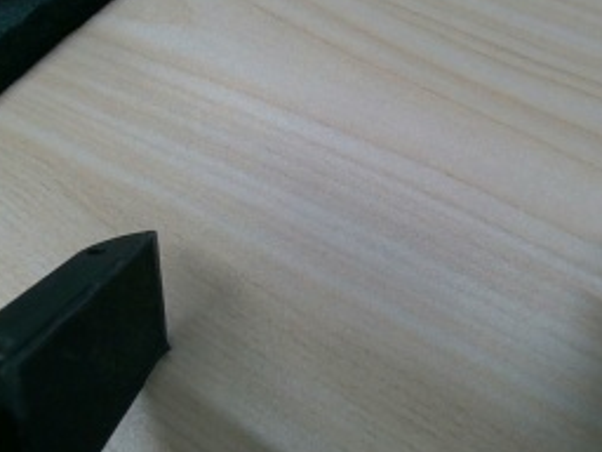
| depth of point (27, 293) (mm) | 66 |
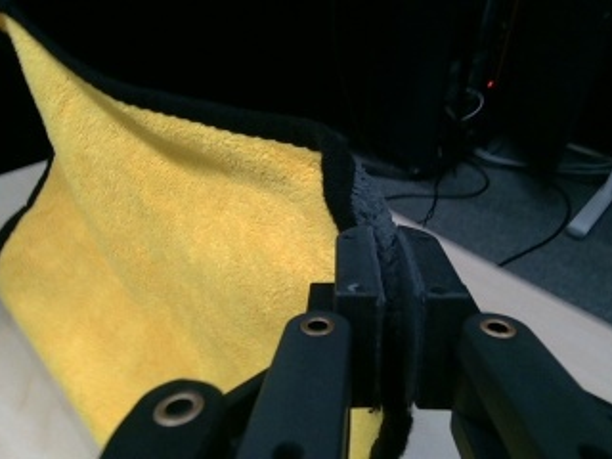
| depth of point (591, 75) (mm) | 1251 |
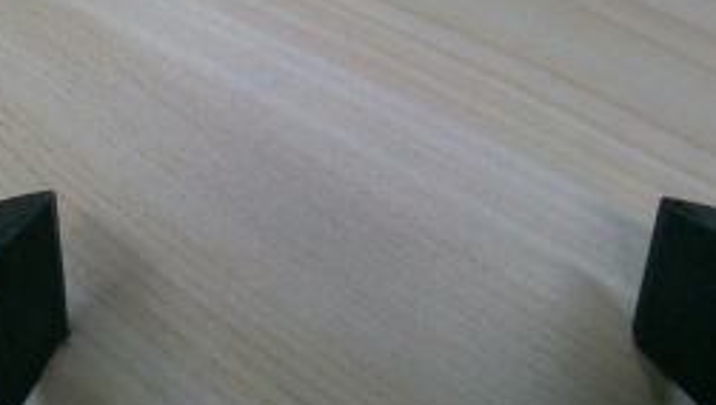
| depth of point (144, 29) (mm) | 120 |
